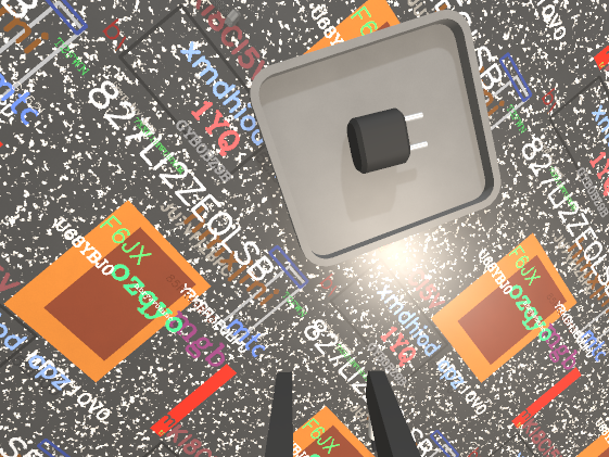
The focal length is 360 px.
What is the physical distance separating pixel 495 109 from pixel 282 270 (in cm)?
19.2

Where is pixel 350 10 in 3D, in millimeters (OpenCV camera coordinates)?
(29, -141, 234)

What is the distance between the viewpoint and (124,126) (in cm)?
22.4

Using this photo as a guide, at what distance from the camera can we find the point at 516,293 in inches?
11.70

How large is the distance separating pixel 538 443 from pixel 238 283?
1.013 feet

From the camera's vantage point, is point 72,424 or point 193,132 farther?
point 72,424

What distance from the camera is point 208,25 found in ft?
0.72

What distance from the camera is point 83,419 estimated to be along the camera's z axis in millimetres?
255

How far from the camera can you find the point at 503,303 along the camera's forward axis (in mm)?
297

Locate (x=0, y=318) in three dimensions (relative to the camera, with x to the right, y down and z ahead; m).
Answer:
(-0.198, 0.058, 0.233)

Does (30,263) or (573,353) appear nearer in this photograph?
(30,263)

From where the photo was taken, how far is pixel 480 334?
0.30 meters

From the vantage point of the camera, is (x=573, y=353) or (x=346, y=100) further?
(x=573, y=353)

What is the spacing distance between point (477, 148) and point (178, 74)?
0.689ft

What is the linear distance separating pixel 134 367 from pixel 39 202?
0.415 feet

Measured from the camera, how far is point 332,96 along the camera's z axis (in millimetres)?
239

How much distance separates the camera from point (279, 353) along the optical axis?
0.890 ft
